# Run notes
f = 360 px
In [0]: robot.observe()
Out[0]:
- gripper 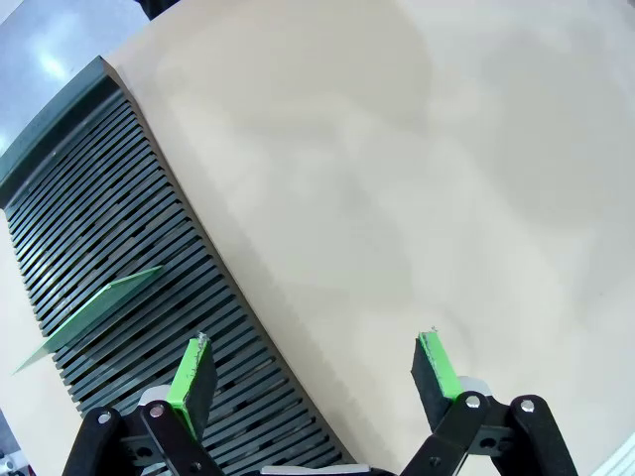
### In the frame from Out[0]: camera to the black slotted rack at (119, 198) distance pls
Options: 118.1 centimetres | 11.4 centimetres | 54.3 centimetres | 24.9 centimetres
24.9 centimetres

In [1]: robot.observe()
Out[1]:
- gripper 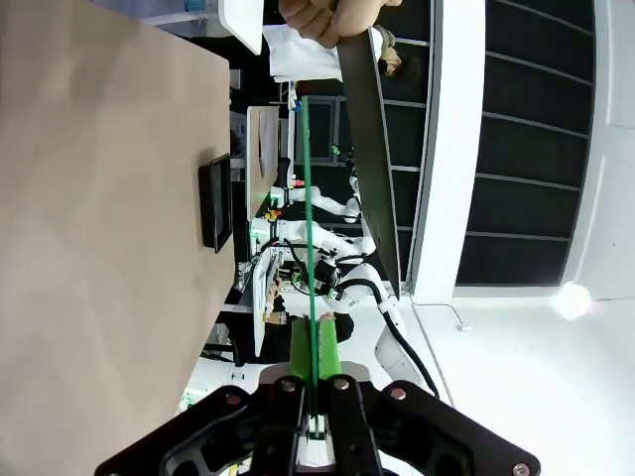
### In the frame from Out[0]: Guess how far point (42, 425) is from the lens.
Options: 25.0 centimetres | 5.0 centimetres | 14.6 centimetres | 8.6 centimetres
25.0 centimetres

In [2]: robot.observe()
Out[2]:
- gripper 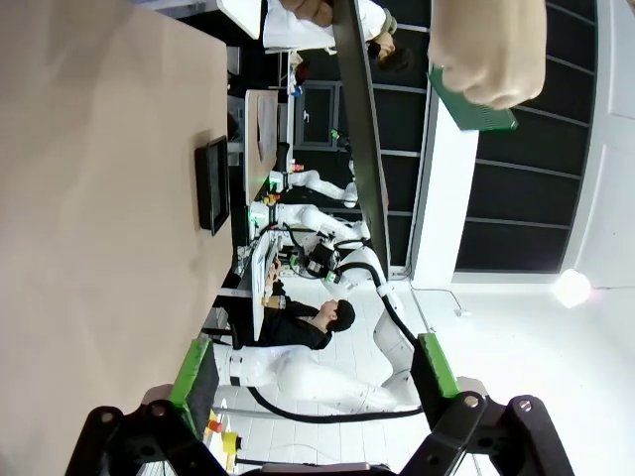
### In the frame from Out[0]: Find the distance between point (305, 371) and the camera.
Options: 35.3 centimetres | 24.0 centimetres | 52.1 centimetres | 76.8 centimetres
24.0 centimetres

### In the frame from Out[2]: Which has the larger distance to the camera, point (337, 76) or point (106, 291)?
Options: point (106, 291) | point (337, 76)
point (337, 76)

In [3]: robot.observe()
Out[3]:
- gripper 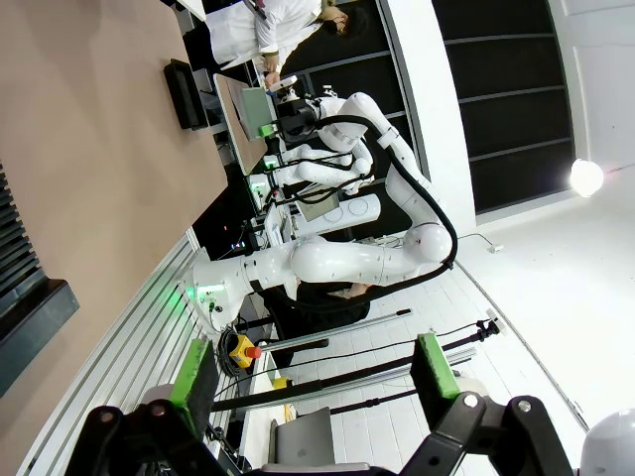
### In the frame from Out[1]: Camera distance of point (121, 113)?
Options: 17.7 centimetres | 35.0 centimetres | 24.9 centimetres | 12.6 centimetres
35.0 centimetres

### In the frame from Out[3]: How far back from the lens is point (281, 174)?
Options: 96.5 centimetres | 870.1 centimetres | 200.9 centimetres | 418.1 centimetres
200.9 centimetres

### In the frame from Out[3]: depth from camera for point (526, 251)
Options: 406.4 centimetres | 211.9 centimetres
406.4 centimetres

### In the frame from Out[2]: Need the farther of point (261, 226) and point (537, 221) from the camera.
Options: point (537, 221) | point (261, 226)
point (537, 221)

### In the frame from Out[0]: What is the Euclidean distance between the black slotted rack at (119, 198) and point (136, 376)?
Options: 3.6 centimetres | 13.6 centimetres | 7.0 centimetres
13.6 centimetres

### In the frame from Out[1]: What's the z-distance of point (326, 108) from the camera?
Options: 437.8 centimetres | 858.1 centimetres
437.8 centimetres

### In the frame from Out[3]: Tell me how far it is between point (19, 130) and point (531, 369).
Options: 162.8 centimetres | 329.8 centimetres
329.8 centimetres

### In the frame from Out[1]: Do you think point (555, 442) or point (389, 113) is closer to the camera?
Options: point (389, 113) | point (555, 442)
point (555, 442)

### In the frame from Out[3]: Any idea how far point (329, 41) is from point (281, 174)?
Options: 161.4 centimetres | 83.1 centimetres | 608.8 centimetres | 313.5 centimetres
313.5 centimetres

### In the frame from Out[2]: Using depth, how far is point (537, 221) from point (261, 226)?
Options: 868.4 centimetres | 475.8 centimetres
475.8 centimetres

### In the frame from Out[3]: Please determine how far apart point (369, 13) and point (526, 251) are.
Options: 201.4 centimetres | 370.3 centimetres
370.3 centimetres

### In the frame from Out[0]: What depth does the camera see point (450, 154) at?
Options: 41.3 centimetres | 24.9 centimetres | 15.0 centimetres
24.9 centimetres

